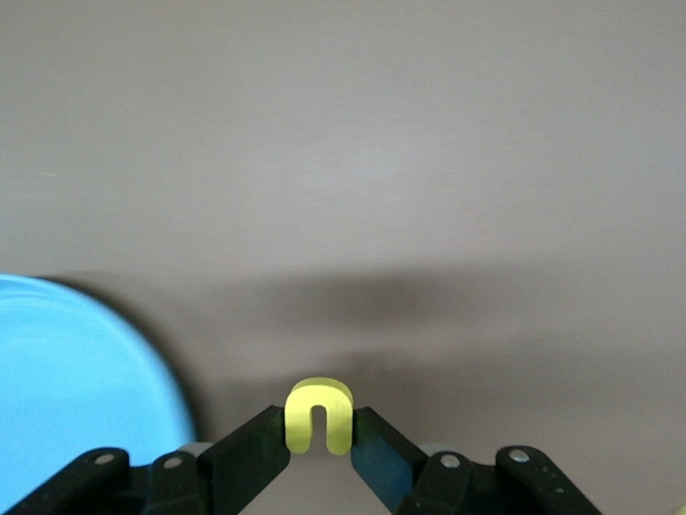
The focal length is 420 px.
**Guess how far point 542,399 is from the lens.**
22.8 centimeters

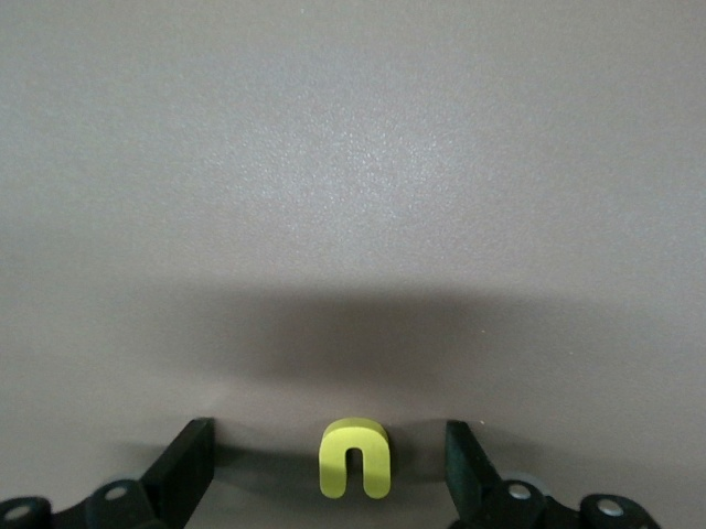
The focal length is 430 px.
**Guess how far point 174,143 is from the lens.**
14.2 centimeters

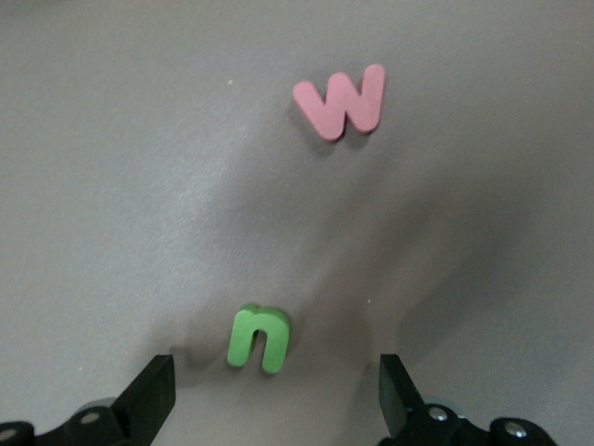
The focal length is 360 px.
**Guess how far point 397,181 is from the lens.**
14.9 centimeters

